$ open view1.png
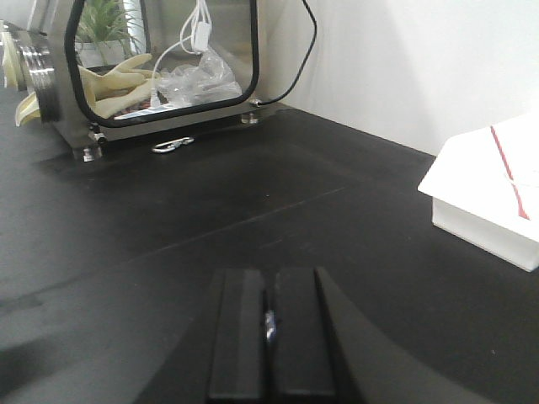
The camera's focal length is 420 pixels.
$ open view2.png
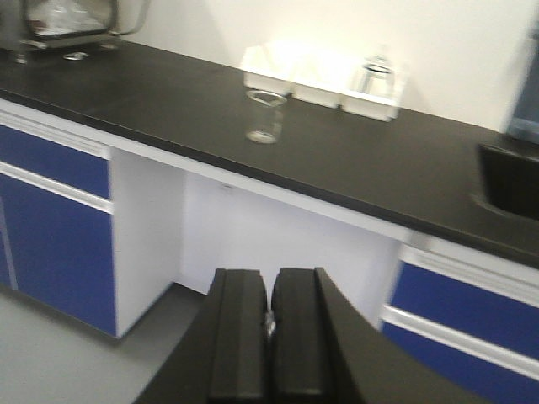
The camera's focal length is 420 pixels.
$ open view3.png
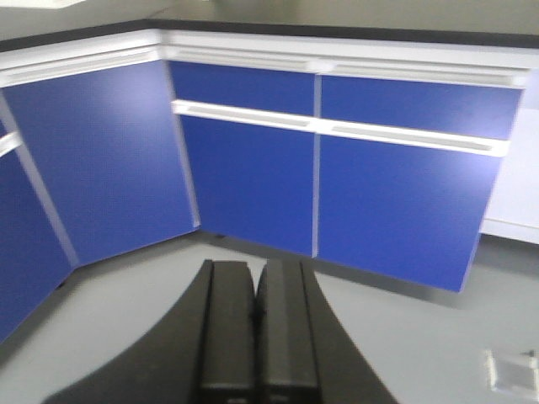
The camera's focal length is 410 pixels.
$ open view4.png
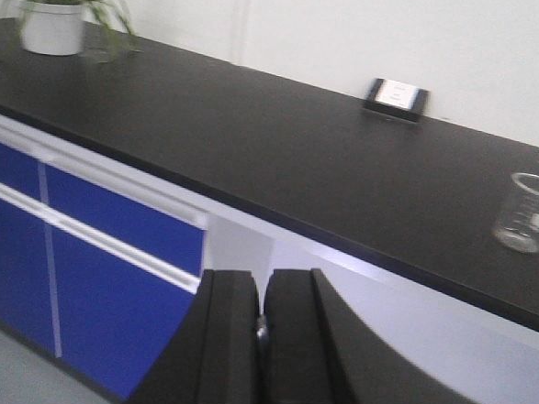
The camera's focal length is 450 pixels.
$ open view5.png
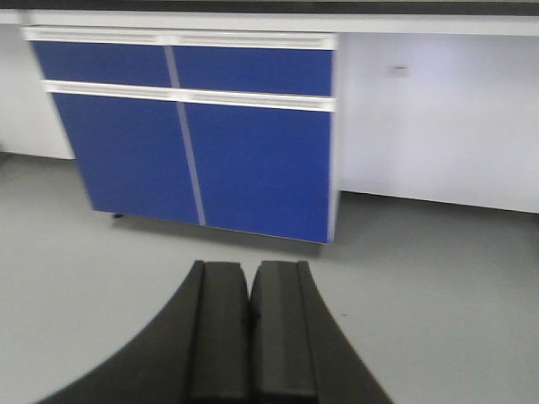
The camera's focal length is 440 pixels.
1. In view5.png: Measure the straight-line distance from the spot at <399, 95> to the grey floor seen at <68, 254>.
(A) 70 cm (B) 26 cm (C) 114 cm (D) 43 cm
C
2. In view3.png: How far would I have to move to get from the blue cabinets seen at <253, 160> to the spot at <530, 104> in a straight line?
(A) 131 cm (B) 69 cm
B
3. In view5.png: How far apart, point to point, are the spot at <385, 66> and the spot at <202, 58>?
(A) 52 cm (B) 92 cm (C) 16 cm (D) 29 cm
A
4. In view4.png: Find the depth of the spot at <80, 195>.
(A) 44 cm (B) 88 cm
B
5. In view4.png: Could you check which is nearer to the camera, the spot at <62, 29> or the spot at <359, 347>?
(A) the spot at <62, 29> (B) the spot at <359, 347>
B
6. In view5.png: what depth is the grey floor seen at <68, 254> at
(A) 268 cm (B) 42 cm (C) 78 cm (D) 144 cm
D
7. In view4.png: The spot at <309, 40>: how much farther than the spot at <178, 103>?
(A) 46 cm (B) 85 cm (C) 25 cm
C
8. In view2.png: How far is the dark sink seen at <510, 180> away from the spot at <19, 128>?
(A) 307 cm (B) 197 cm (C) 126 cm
C
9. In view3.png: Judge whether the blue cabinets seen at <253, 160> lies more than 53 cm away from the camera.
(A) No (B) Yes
B
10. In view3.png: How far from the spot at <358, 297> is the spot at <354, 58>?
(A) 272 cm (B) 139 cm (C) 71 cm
C
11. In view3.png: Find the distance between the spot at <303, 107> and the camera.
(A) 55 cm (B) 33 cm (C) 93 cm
C
